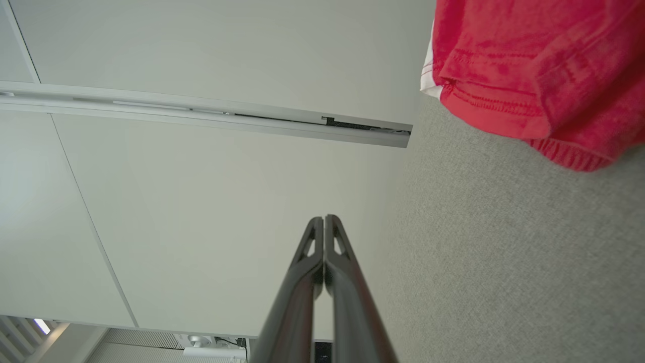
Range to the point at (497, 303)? 17.5cm
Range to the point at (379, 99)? 65.7cm
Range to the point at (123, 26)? 58.2cm
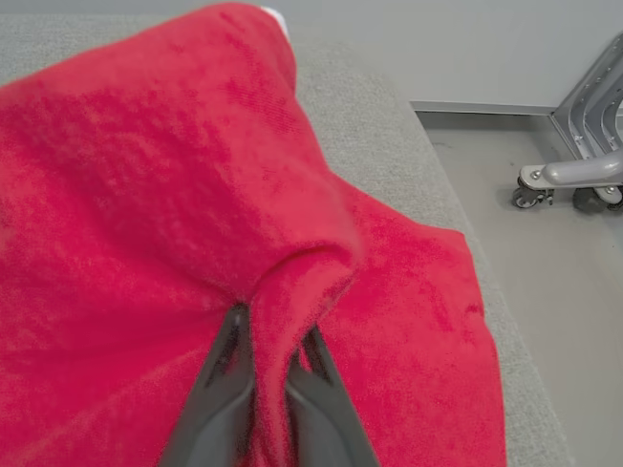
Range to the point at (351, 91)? 34.2cm
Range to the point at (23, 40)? 30.7cm
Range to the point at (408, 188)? 28.7cm
